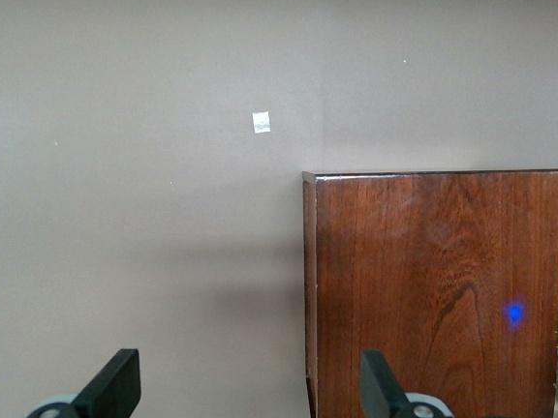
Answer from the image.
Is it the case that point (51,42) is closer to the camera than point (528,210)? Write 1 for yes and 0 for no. 0
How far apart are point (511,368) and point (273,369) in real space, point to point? 34.8 centimetres
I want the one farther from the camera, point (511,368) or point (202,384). point (202,384)
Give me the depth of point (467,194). 37.3 centimetres
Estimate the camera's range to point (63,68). 55.4 centimetres
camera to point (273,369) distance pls 61.0 centimetres
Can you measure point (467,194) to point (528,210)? 6.5 centimetres
